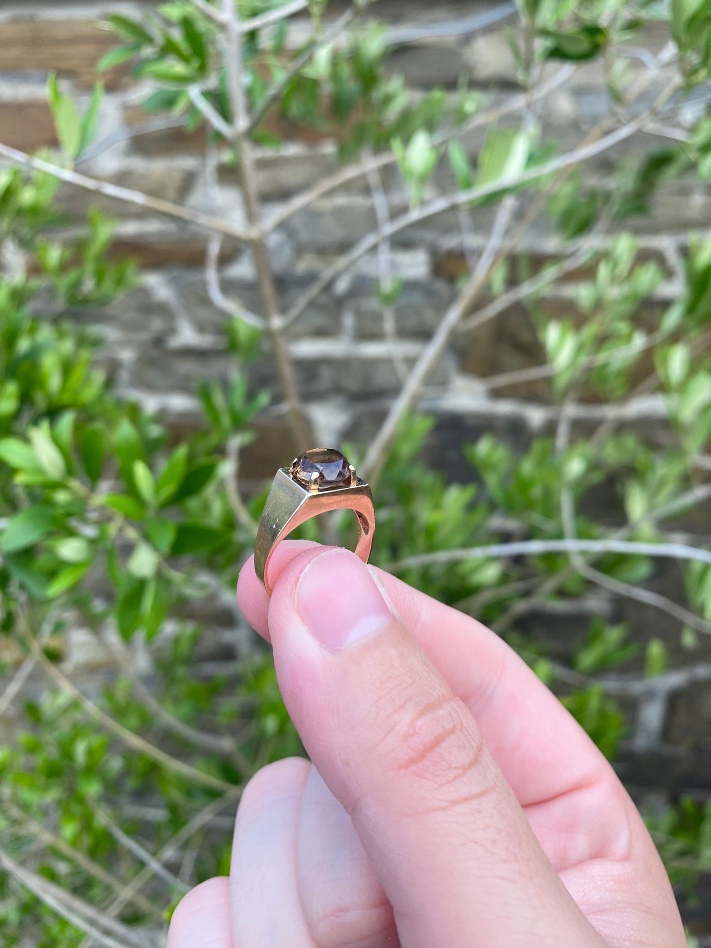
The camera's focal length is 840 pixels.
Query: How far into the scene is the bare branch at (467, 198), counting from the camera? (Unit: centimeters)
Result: About 34.6 centimeters from the camera.
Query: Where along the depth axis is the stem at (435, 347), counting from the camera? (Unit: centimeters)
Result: Approximately 42.9 centimeters.
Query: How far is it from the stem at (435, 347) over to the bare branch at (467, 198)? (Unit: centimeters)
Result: Just about 9.7 centimeters.
